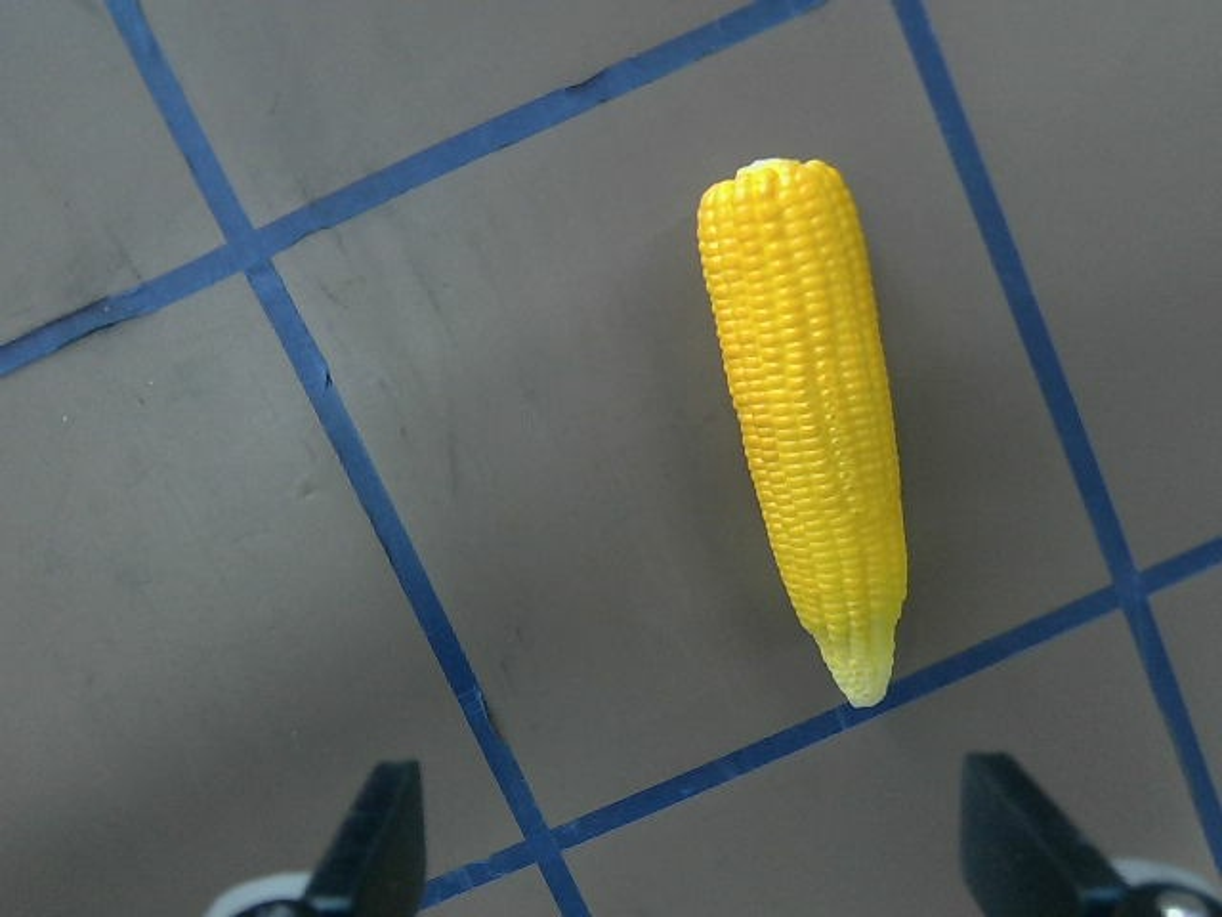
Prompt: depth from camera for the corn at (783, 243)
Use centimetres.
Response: 26.4

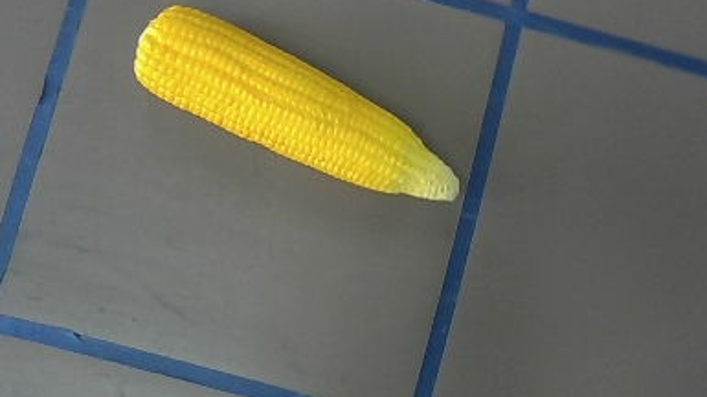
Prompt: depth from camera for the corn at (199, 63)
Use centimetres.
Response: 42.9

